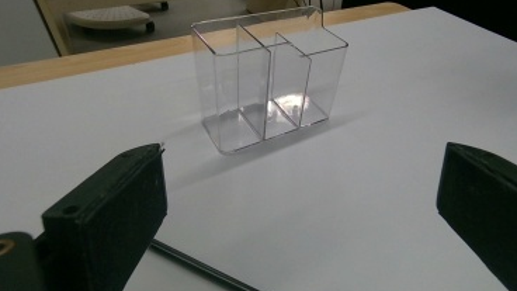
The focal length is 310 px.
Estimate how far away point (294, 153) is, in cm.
29.0
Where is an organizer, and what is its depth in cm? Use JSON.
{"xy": [270, 55], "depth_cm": 23.4}
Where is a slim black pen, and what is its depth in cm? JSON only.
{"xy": [246, 290], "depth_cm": 19.2}
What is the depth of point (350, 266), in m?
0.212
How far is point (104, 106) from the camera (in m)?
0.322
